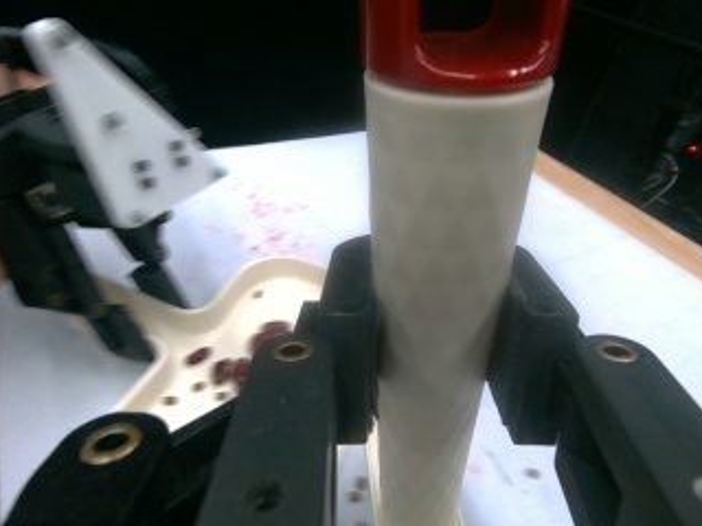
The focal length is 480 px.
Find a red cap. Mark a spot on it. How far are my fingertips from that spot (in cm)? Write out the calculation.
Where the fingertips would meet: at (425, 290), depth ≈ 11.2 cm
Red cap: at (490, 60), depth ≈ 6.1 cm
Forward = object depth - fingertip depth = 6.1 - 11.2 = -5.1 cm
Right of the fingertips ≈ 0.4 cm
Down from the fingertips ≈ -3.2 cm
Total distance = √(forward² + right² + down²) = √((-5.1)² + 0.4² + (-3.2)²) = 6.0 cm
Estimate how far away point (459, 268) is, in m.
0.074
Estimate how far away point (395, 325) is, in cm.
8.3
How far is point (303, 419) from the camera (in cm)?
5.7
